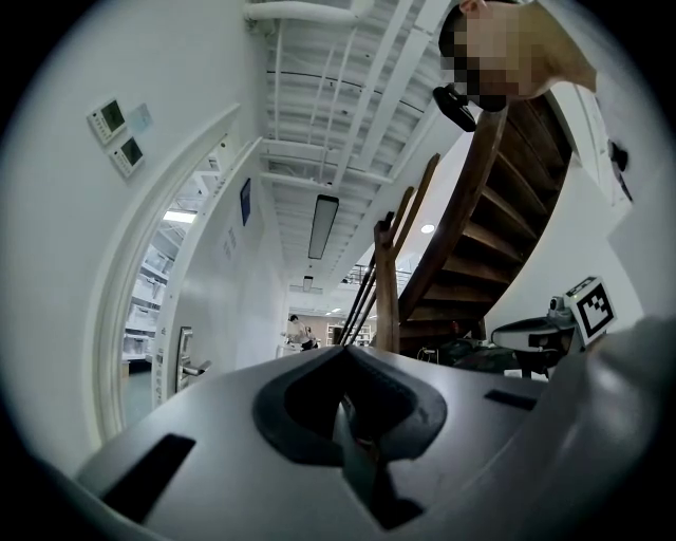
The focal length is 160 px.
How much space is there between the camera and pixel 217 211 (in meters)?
0.45

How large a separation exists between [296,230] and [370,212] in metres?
1.09

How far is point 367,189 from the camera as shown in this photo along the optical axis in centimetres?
152.0

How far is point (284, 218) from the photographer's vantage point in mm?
1977

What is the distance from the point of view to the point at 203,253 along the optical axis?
1.399 ft

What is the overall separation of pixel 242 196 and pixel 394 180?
1.10m

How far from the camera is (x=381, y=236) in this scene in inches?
61.82

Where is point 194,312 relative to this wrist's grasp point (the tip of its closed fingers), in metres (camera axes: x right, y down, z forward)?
(-0.483, 0.090, 0.303)

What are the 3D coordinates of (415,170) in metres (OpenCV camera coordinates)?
(0.597, -0.762, 1.042)

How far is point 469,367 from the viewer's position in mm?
542

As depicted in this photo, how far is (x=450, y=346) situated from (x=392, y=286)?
0.83m

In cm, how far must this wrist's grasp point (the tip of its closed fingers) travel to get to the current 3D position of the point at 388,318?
129.5

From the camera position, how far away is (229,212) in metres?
0.57

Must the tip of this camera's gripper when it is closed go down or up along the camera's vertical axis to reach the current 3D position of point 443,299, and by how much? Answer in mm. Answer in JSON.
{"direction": "down", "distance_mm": 197}

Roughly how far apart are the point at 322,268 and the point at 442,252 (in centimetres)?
273.2

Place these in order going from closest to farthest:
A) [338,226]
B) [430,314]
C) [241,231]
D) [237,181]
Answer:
[237,181]
[241,231]
[430,314]
[338,226]

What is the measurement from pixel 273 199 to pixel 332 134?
0.94m

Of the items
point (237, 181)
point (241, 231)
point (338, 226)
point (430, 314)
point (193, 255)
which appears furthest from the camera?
point (338, 226)

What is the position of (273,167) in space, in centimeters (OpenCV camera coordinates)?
(-60.6, -95.0, 127.5)

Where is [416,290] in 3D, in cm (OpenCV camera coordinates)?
(60.5, 16.1, 114.9)

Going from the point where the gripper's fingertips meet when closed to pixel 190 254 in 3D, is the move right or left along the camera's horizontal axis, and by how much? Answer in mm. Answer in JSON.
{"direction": "left", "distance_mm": 431}

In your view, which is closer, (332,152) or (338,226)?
(332,152)

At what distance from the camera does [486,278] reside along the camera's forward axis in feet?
3.54

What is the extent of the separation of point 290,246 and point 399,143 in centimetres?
216.0

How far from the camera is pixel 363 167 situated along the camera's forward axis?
41.17 inches

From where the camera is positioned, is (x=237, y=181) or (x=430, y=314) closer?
(x=237, y=181)

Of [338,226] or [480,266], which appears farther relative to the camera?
[338,226]
